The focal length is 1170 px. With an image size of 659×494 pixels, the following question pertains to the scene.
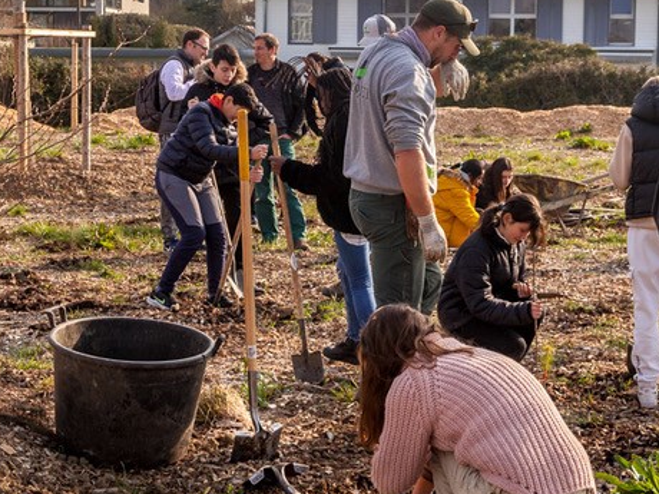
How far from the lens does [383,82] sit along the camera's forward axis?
5.62m

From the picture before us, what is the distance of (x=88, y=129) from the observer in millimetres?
13471

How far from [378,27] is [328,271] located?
3398 millimetres

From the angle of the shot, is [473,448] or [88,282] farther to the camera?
[88,282]

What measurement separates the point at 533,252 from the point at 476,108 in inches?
660

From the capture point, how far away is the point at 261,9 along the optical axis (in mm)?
33859

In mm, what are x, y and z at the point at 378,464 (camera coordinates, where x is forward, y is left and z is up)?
(4251, -179, -780)

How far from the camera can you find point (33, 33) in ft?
45.3

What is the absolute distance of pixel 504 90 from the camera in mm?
27961

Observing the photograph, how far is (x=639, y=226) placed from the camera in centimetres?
651

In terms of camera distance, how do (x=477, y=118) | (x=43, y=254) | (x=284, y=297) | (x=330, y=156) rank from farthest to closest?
(x=477, y=118)
(x=43, y=254)
(x=284, y=297)
(x=330, y=156)

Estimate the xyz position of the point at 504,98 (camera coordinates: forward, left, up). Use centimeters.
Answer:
(2788, -423, 360)

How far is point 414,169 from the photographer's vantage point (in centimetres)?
550

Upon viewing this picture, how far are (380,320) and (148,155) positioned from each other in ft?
44.8

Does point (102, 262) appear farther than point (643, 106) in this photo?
Yes

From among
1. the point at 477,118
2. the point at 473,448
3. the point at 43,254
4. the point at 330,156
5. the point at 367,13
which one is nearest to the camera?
the point at 473,448

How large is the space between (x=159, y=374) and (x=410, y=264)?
1616mm

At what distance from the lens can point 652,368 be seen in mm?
6412

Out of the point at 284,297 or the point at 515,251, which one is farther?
the point at 284,297

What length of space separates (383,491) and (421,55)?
2.30 m

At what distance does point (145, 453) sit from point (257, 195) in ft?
17.5

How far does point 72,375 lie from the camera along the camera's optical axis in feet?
16.8

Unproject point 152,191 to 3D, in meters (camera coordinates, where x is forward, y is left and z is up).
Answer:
(14.54, 2.20, 0.71)
